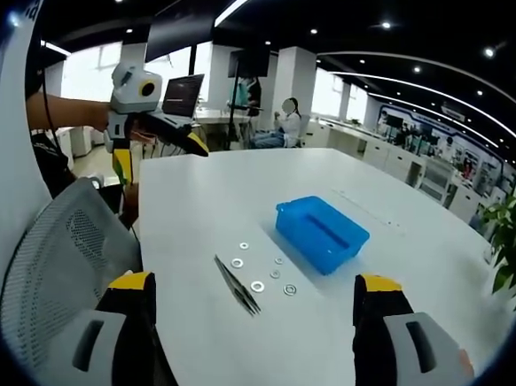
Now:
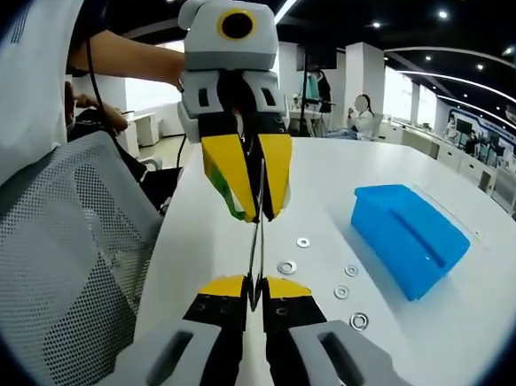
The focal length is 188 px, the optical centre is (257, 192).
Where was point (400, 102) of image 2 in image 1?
[329, 100]
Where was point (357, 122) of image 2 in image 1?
[284, 124]
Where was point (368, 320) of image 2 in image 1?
[296, 289]
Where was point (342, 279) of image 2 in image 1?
[274, 266]
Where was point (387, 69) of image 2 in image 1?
[318, 70]
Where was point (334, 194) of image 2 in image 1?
[262, 206]
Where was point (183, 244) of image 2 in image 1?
[164, 259]
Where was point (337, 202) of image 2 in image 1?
[264, 212]
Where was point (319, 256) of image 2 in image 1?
[256, 253]
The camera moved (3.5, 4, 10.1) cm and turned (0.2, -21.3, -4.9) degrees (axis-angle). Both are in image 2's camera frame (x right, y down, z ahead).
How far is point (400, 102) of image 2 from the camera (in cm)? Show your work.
In image 1: (329, 100)
Lens distortion: too large to triangulate
Depth by eye ~ 362.1 cm
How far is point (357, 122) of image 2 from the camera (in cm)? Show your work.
In image 1: (284, 124)
Lens distortion: too large to triangulate
Depth by eye ~ 209.8 cm
